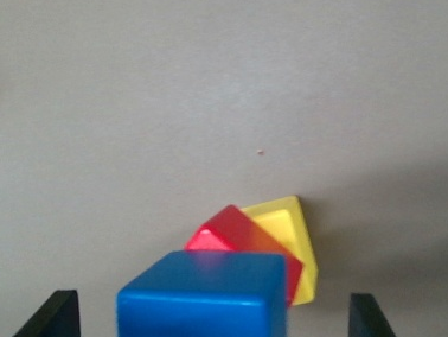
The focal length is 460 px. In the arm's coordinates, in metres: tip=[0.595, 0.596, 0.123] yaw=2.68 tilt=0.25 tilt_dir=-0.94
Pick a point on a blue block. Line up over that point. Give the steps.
Blue block: pixel (203, 315)
Going straight down, the gripper lands at: (219, 305)
Gap right in the image ≈ 0.002 m
Gap up in the image ≈ 0.005 m (as if seen from straight overhead; perspective puts the point's pixel below the landing spot)
Image right, in the arm's axes = (cos(yaw), sin(yaw)) = (cos(2.68), sin(2.68)) = (-0.895, 0.445)
Image up, in the arm's axes = (-sin(yaw), cos(yaw)) = (-0.445, -0.895)
Move = gap right × image right + gap up × image up = 0.002 × (-0.895, 0.445) + 0.005 × (-0.445, -0.895) = (-0.004, -0.004) m
Target = tip + move = (0.595, 0.596) + (-0.004, -0.004) = (0.591, 0.592) m
Distance to move = √((-0.004)² + (-0.004)²) = 0.006 m
Already lined up (within 0.02 m)? 0.006 < 0.02, so yes
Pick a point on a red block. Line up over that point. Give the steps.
Red block: pixel (229, 230)
Going straight down, the gripper lands at: (219, 305)
Gap right in the image ≈ -0.008 m (as if seen from straight overhead; perspective puts the point's pixel right of the landing spot)
Gap up in the image ≈ 0.018 m
Image right, in the arm's axes = (cos(yaw), sin(yaw)) = (cos(2.68), sin(2.68)) = (-0.895, 0.445)
Image up, in the arm's axes = (-sin(yaw), cos(yaw)) = (-0.445, -0.895)
Move = gap right × image right + gap up × image up = -0.008 × (-0.895, 0.445) + 0.018 × (-0.445, -0.895) = (-0.001, -0.020) m
Target = tip + move = (0.595, 0.596) + (-0.001, -0.020) = (0.594, 0.576) m
Distance to move = √((-0.001)² + (-0.020)²) = 0.02002 m
Already lined up (within 0.02 m)? 0.02002 ≥ 0.02, so no
